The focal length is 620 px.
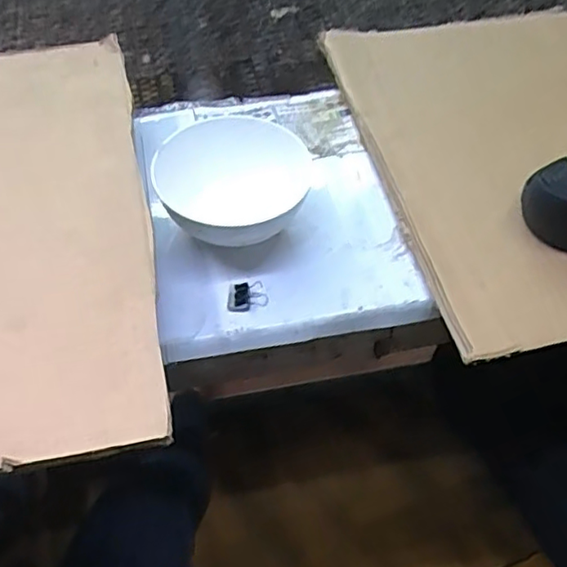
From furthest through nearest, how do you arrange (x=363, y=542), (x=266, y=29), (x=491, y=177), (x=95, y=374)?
1. (x=363, y=542)
2. (x=266, y=29)
3. (x=491, y=177)
4. (x=95, y=374)

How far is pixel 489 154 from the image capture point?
0.558m

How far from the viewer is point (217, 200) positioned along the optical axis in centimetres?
50.6

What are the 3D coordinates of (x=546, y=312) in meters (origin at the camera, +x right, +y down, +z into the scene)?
(0.187, 0.021, 0.454)

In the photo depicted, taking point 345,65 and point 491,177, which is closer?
point 491,177

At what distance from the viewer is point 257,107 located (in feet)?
1.986

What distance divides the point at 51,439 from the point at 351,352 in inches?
9.97

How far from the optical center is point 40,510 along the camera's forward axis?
2.441ft

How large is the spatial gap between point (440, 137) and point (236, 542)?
2.850 feet

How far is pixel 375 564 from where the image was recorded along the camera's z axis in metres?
1.125

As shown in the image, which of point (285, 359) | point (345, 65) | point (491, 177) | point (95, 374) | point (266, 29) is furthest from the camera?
point (266, 29)

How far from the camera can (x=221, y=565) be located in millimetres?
1115

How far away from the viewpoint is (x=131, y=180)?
457mm

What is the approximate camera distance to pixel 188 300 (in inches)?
18.84

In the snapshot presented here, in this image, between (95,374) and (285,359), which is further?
(285,359)

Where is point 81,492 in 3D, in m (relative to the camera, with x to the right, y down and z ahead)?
(-0.247, 0.255, 0.744)

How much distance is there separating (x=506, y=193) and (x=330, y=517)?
0.824 meters

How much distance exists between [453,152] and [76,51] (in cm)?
34.7

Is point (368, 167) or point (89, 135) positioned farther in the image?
point (368, 167)

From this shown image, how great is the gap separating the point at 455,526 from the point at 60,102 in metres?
0.994

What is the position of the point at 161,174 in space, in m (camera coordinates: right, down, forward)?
(-0.094, -0.084, 0.477)

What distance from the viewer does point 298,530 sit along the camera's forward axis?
1159mm

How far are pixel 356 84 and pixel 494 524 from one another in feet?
2.828
